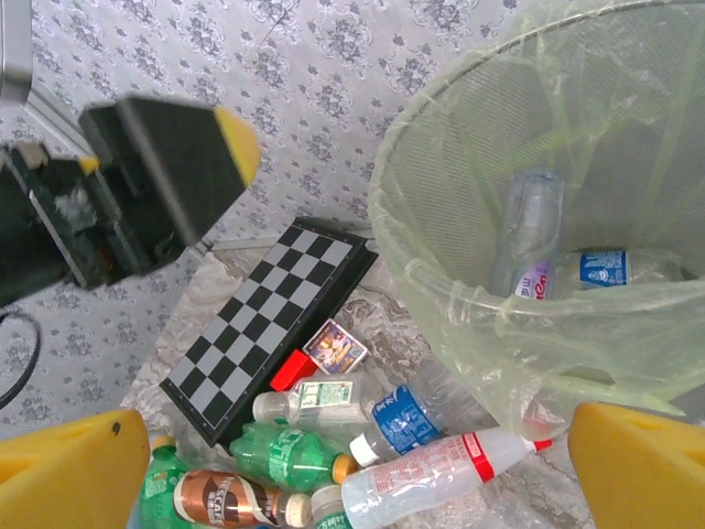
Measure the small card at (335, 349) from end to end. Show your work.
Real size ≈ 6.0 cm
Endpoints: (319, 368), (349, 334)
Apparent size = sqrt((349 - 319)^2 + (368 - 334)^2) = 45 px
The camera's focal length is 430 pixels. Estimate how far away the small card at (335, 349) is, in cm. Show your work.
Depth = focal length * real size / apparent size = 430 * 6.0 / 45 = 57.3 cm
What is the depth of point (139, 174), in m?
0.161
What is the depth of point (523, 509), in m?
0.392
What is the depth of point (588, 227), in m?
0.458
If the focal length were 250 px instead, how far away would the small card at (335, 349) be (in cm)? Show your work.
Depth = focal length * real size / apparent size = 250 * 6.0 / 45 = 33.3 cm
